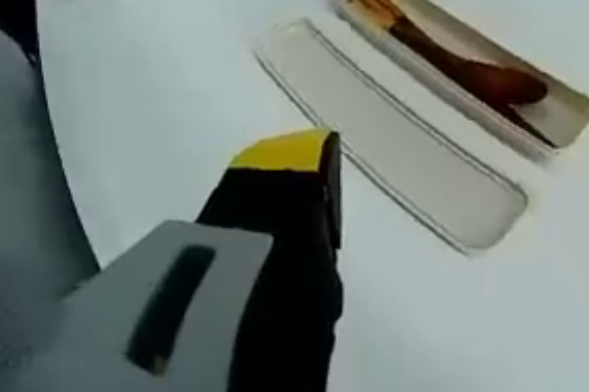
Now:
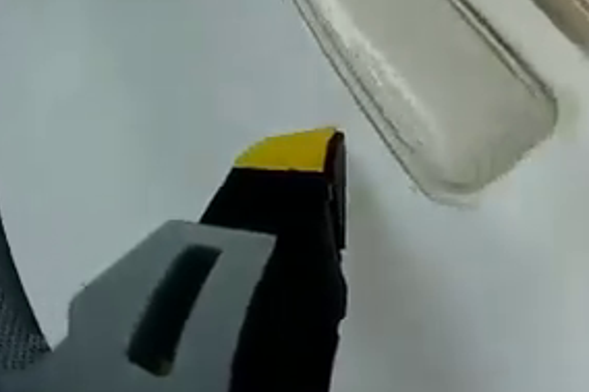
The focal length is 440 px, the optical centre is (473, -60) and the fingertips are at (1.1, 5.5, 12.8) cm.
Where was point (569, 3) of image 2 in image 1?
[518, 138]
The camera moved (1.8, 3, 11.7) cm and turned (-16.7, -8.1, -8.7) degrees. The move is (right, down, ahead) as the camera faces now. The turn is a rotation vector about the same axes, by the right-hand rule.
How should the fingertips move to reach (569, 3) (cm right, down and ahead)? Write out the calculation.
Match in image 1: (518, 138)
Lens distortion: too large to triangulate
Estimated depth ≈ 15.7 cm
Right of the camera = (x − centre x) × depth ÷ focal length = (569 − 473) × 15.7 ÷ 440 = 3.4 cm
Down from the camera = (y − centre y) × depth ÷ focal length = (3 − (-60)) × 15.7 ÷ 440 = 2.2 cm
Offset = (right, down, depth) − fingertips = (3.4, 2.2, 15.7) − (1.1, 5.5, 12.8) = (2.3, -3.3, 2.9) cm
Would closing now pinch that exact spot? no
